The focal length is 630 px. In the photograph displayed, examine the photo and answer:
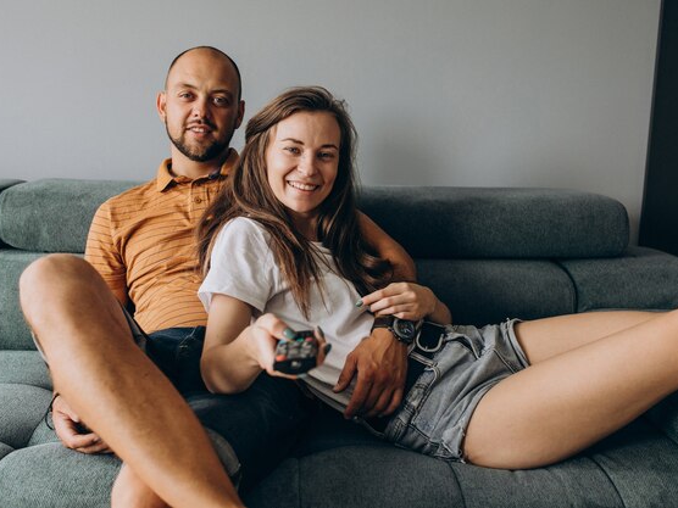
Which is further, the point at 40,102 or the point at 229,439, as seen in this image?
the point at 40,102

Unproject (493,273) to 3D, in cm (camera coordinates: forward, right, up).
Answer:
(171, 41, -5)

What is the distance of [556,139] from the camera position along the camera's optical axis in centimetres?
208

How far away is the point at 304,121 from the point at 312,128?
2 centimetres

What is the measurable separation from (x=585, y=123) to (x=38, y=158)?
1782mm

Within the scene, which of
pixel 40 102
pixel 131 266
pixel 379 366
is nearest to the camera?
pixel 379 366

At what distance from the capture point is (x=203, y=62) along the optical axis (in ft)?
5.41

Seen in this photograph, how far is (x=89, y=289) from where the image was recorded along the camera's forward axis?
3.35 ft

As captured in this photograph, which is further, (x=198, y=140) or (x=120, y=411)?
(x=198, y=140)

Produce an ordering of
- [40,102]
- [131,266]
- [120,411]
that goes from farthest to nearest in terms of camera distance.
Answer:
[40,102]
[131,266]
[120,411]

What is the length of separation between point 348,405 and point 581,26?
1.49 m

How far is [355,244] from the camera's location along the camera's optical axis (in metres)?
1.42

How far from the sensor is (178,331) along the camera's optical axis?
1.36 metres

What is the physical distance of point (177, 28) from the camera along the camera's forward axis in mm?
1963

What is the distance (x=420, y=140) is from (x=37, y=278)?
4.45 ft

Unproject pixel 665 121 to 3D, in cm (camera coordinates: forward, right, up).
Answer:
(207, 106, 43)

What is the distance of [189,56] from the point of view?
1.66 metres

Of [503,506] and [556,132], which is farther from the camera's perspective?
[556,132]

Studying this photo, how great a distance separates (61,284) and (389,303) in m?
0.60

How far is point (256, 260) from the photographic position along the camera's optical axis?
3.98ft

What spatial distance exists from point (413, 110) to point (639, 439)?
3.96ft

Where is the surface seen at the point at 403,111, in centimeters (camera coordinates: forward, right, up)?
(204, 21, 46)

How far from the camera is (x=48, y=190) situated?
5.74 ft
